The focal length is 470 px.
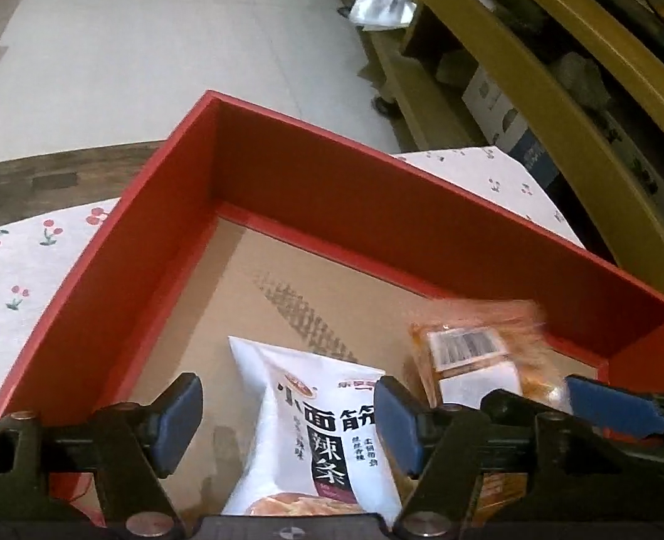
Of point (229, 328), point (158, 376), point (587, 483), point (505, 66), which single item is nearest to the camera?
point (587, 483)

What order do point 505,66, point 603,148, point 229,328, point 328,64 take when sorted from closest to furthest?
point 229,328 → point 603,148 → point 505,66 → point 328,64

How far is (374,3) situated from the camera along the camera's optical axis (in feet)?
2.493

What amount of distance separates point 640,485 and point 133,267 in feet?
0.569

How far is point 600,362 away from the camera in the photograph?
265 mm

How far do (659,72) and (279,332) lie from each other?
0.428 m

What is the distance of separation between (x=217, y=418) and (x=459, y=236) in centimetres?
14.0

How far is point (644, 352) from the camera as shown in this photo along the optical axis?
0.768ft

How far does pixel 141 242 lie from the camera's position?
0.170 meters

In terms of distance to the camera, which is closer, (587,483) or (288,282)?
(587,483)

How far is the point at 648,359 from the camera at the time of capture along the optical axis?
9.06 inches

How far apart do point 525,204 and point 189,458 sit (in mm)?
287

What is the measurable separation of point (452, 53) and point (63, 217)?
0.661 m

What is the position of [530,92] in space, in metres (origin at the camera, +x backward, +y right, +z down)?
(-0.435, 0.210, -0.184)

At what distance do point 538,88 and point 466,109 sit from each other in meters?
0.266

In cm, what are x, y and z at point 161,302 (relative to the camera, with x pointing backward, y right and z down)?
(-20.5, -7.8, 1.5)

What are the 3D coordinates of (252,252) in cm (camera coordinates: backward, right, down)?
(-23.6, -4.0, -0.9)

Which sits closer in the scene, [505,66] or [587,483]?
[587,483]

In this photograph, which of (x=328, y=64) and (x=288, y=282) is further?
(x=328, y=64)

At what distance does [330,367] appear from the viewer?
0.201m

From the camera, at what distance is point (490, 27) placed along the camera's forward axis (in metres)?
0.476

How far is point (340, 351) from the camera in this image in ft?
0.725

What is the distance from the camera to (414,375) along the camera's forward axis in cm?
22.7
